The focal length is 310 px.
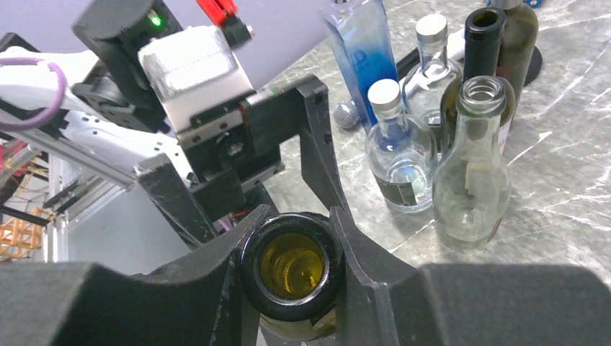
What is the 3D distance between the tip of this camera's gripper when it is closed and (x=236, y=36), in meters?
0.10

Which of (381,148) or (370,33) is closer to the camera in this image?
(370,33)

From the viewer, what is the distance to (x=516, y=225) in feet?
1.43

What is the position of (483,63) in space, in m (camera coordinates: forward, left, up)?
(0.281, -0.156, 0.098)

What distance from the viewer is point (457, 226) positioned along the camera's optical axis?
0.38m

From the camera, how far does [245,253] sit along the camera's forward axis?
0.10 m

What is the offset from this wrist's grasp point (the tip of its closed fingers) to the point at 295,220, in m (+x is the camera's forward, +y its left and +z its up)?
(-0.052, -0.001, 0.004)

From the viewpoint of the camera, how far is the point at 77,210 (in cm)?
82.2

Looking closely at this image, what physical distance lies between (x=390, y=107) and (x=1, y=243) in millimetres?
2661

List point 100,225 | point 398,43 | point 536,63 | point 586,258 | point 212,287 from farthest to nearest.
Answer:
point 100,225 → point 398,43 → point 536,63 → point 586,258 → point 212,287

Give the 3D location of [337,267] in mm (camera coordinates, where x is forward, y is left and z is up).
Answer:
(92, -8, -28)

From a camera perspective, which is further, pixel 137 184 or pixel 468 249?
pixel 137 184

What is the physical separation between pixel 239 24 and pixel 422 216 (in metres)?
0.42

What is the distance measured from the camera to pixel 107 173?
74.2cm

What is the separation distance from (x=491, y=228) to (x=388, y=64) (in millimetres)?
242

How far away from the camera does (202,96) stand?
0.18 meters

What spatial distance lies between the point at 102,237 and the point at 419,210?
0.72 meters

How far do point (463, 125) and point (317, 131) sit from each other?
11.4 centimetres

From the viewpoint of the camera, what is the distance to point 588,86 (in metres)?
0.49

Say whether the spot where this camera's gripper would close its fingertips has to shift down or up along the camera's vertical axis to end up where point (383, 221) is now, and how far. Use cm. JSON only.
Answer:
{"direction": "down", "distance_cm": 6.3}

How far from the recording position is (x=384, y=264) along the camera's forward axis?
3.02 inches

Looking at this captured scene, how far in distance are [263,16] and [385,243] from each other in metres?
0.55

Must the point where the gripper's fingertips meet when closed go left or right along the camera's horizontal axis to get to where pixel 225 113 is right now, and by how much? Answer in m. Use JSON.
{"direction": "left", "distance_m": 0.051}

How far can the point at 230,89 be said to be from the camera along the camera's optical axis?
0.629ft

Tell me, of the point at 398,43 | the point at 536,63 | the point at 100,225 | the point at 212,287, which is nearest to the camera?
the point at 212,287

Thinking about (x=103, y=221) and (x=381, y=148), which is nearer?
(x=381, y=148)

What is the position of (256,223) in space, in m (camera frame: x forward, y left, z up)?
(0.116, 0.020, -0.019)
